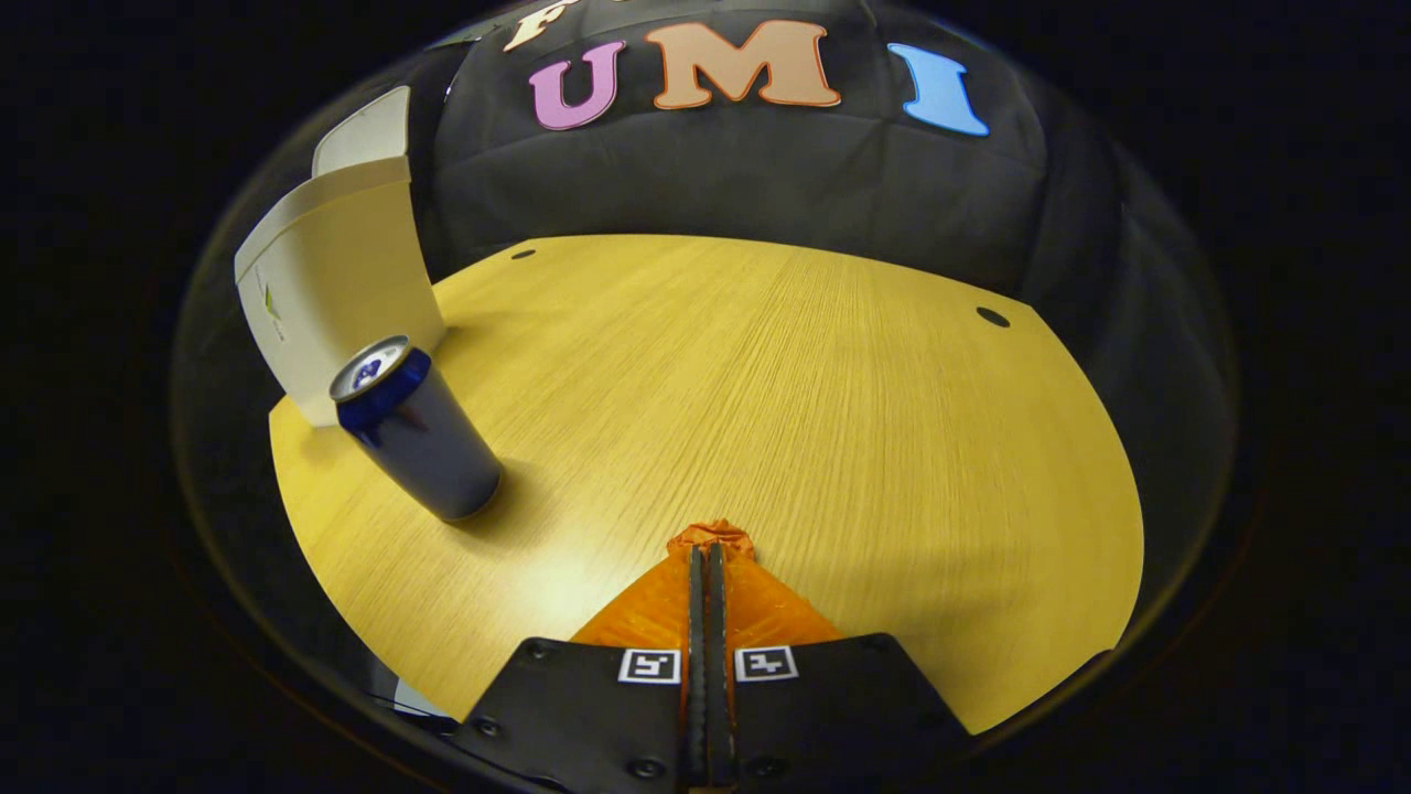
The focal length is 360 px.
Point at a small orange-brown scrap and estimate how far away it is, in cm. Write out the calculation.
Location: (712, 533)
Edge pixels: (678, 534), (750, 540)
Apparent size = sqrt((750 - 678)^2 + (540 - 534)^2) = 72 px
True size ≈ 3.3 cm
Depth = focal length * true size / apparent size = 360 * 3.3 / 72 = 16.5 cm
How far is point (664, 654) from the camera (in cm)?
6.9
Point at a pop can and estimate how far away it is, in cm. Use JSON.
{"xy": [404, 417], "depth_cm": 12.2}
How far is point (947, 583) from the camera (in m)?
0.140
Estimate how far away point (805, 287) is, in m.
0.395
